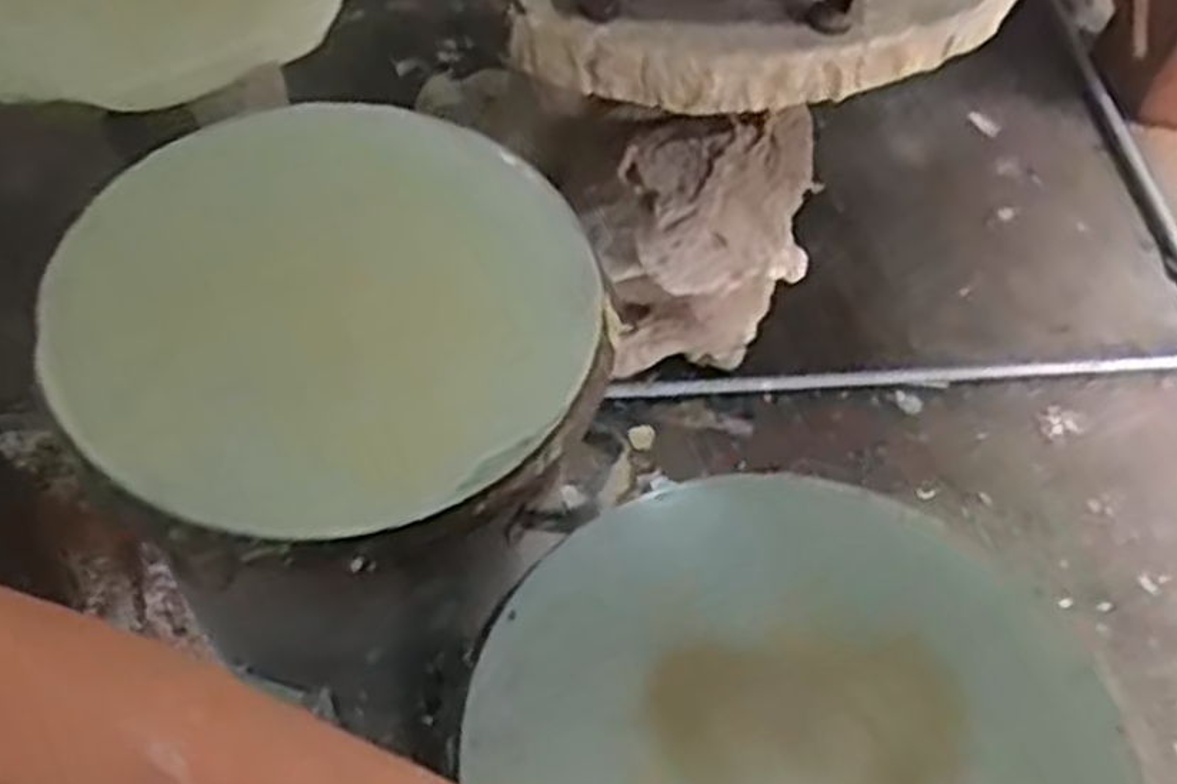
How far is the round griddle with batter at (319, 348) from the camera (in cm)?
81.5
